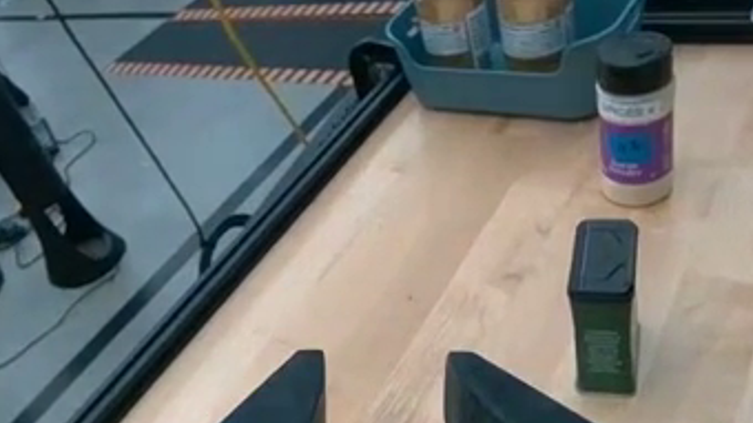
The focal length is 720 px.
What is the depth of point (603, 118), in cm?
47.1
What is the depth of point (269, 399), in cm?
8.6
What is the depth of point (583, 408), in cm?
39.5
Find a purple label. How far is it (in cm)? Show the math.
Pixel: (636, 147)
Opposite edges: (601, 153), (671, 149)
Size in the image = √((671 - 601)² + (153 - 149)²) = 70 px
Real size ≈ 4.4 cm
Distance from the camera = focal length · real size / size in the image = 720 · 4.4 / 70 = 45.3 cm
